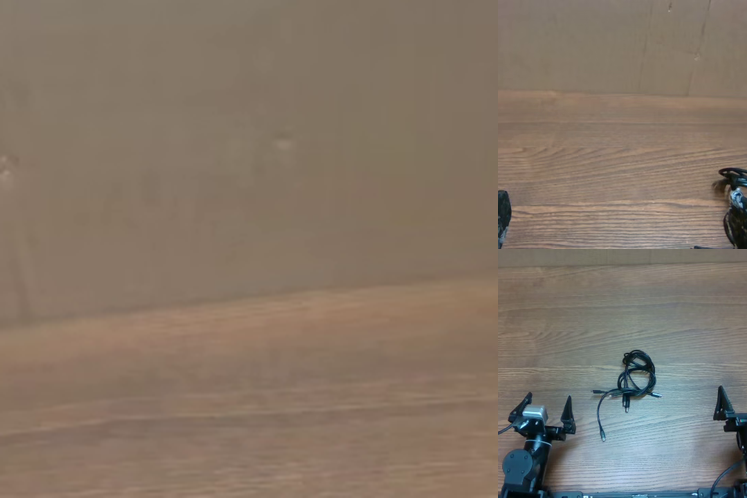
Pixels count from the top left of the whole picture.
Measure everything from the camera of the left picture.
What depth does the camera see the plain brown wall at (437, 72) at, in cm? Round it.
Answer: Roughly 59 cm from the viewpoint.
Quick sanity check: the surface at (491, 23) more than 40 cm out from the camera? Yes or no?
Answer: Yes
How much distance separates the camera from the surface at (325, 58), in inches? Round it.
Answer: The camera is 23 in from the surface at (325, 58).
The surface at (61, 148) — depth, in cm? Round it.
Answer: It's about 61 cm away.
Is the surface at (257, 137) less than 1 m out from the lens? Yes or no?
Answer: Yes
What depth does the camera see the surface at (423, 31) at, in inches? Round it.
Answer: Estimated at 23 in.
